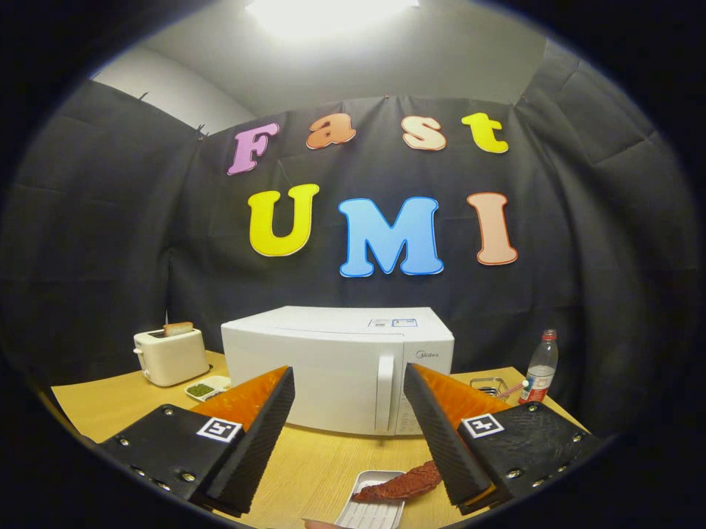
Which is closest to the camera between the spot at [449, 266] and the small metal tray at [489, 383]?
small metal tray at [489, 383]
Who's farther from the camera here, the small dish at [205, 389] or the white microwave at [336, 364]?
small dish
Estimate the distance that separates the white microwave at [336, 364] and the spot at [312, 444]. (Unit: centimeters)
18.6
